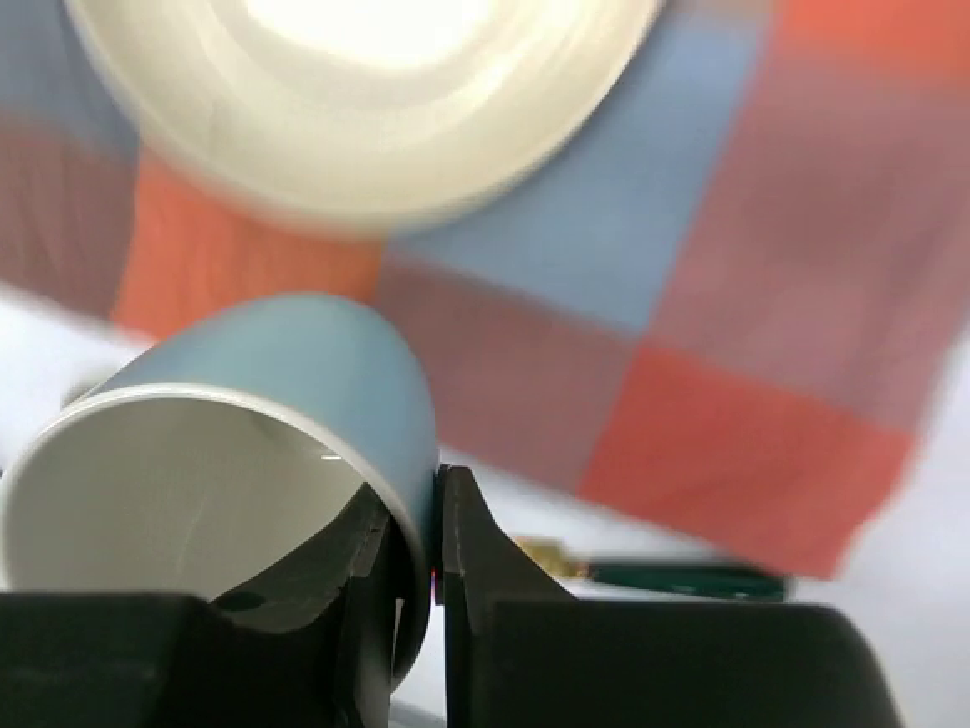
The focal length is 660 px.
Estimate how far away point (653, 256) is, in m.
0.229
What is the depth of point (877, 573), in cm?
26.2
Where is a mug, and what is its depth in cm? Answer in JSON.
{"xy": [218, 452], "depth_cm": 17.9}
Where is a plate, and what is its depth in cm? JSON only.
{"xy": [358, 116], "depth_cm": 22.9}
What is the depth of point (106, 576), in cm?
14.2
